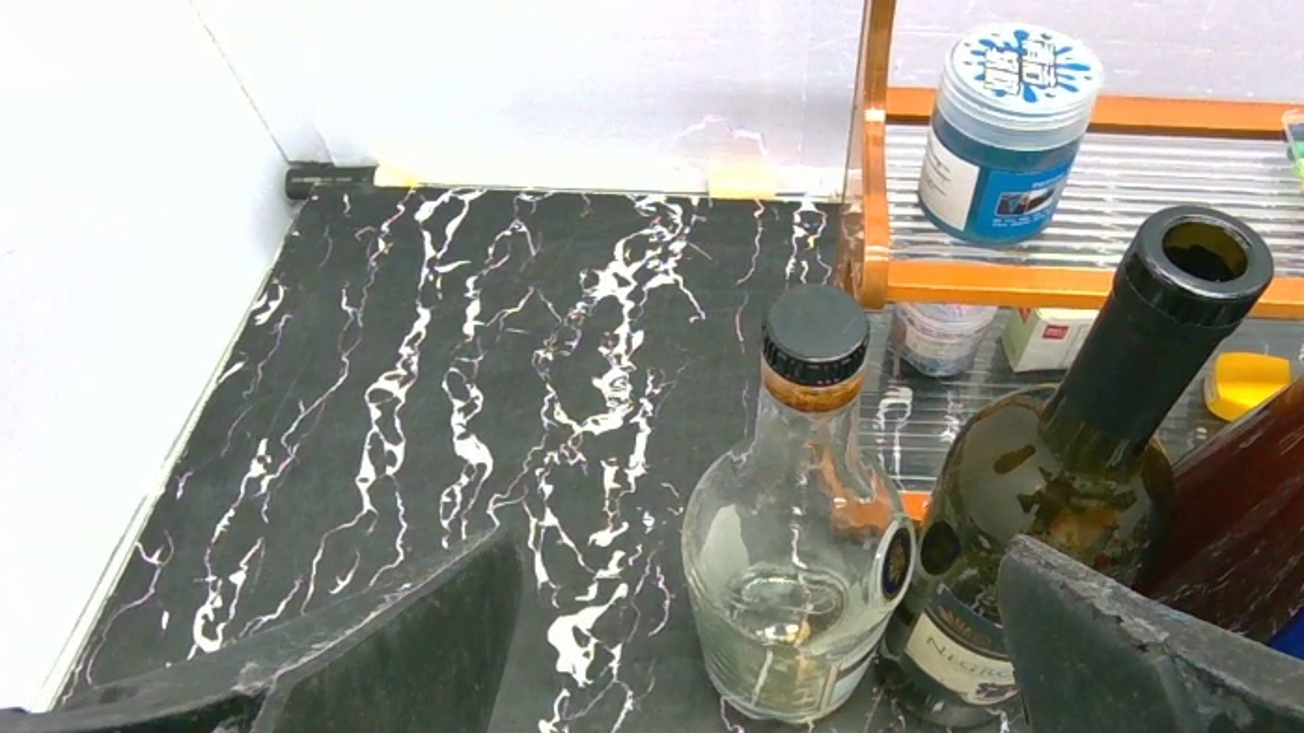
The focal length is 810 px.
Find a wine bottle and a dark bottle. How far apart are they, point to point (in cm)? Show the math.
Wine bottle: at (1301, 476), depth ≈ 23.8 cm
Dark bottle: at (1053, 470), depth ≈ 23.8 cm
Offset in the image plane ≈ 7.5 cm
Depth offset = 23.8 − 23.8 = 0.0 cm
Total distance = √(offset in the image plane² + depth offset²) = √(7.5² + 0.0²) = 7.5 cm
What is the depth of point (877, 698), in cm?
40.9
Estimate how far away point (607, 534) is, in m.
0.457
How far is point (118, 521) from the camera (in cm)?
46.1
